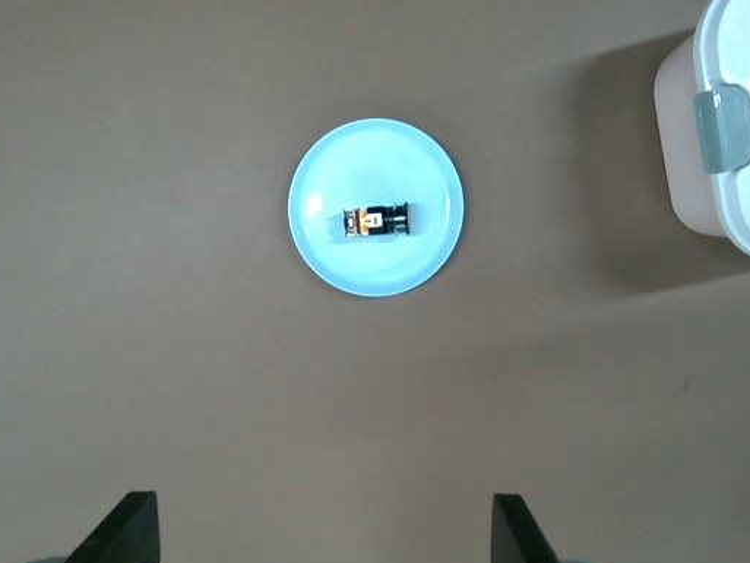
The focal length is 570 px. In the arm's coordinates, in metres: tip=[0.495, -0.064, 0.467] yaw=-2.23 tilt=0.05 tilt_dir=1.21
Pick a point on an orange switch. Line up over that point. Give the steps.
Orange switch: pixel (379, 223)
Going straight down, the gripper lands at: (375, 321)
Gap right in the image: about 0.007 m
Gap up in the image: about 0.108 m
Image right, in the arm's axes = (cos(yaw), sin(yaw)) = (cos(-2.23), sin(-2.23)) = (-0.612, -0.790)
Image up, in the arm's axes = (-sin(yaw), cos(yaw)) = (0.790, -0.612)
Move = gap right * image right + gap up * image up = 0.007 * (-0.612, -0.790) + 0.108 * (0.790, -0.612) = (0.081, -0.072) m
New position = tip + move = (0.495, -0.064) + (0.081, -0.072) = (0.576, -0.136) m
Distance to move = sqrt(0.081^2 + (-0.072)^2) = 0.108 m
Lined up already (within 0.02 m)? 0.108 >= 0.02, so no
